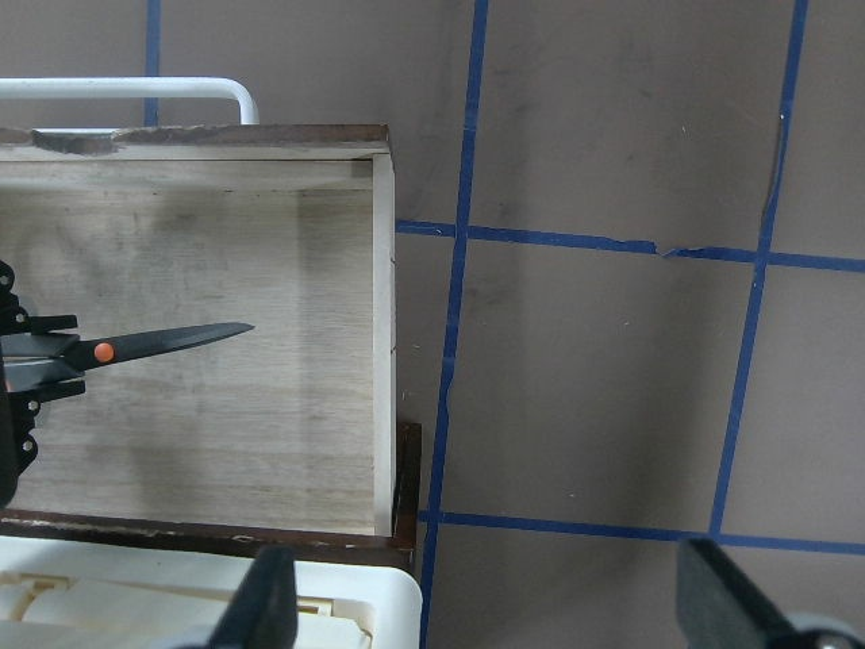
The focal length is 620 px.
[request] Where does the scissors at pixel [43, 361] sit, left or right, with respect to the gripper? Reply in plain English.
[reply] The answer is left.
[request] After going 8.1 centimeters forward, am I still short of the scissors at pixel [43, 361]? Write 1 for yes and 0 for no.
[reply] 1
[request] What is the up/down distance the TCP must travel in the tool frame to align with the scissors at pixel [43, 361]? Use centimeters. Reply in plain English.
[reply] Around 2.5 centimeters up, I think.
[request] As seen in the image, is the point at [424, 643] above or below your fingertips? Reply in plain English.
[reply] In the image, the point at [424, 643] is below the fingertips.
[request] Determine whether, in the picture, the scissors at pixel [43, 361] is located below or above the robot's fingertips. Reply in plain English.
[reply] The scissors at pixel [43, 361] appears above the robot's fingertips in the picture.
